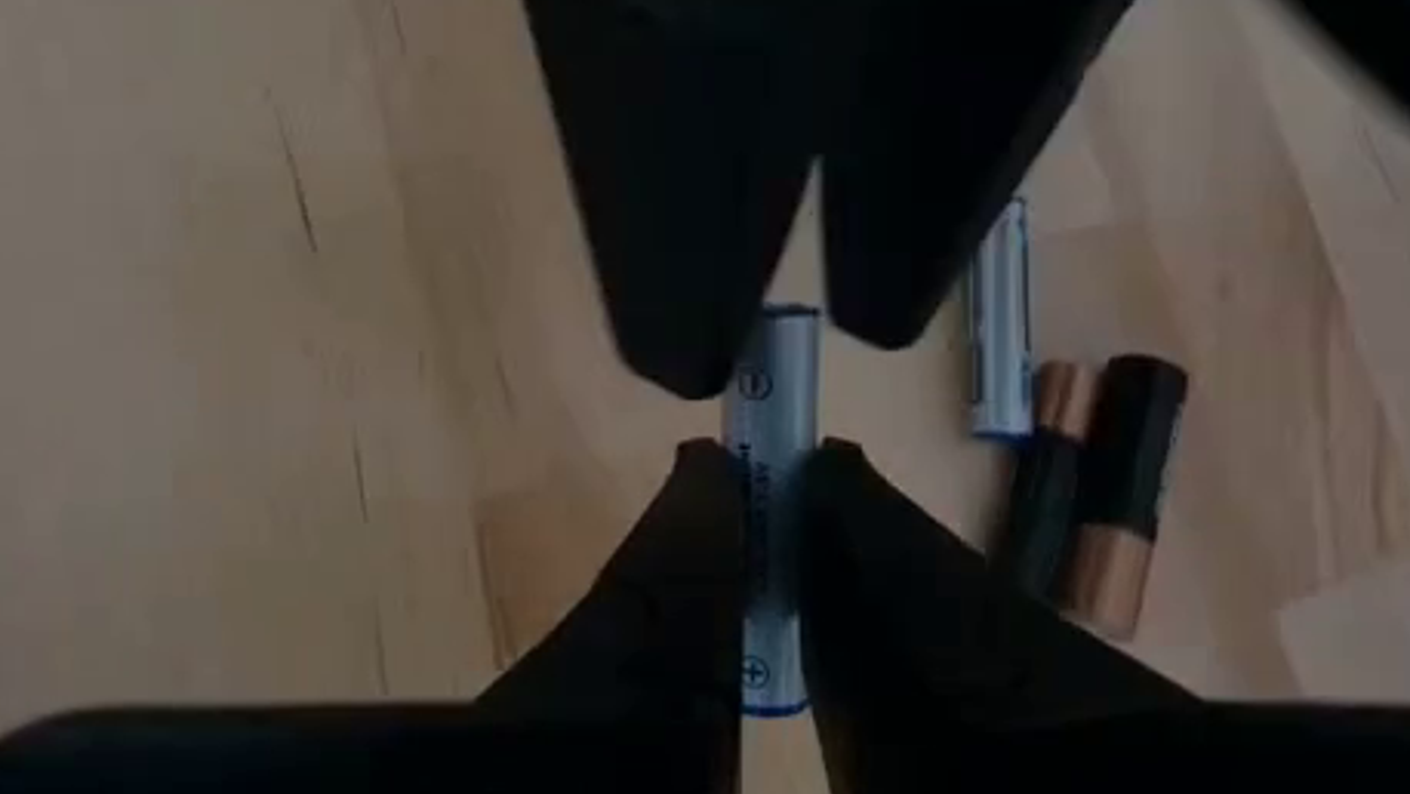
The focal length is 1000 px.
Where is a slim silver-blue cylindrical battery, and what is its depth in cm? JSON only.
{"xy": [765, 426], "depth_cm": 9.9}
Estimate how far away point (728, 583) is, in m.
0.074
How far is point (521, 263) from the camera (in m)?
0.154
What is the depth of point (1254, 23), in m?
0.218
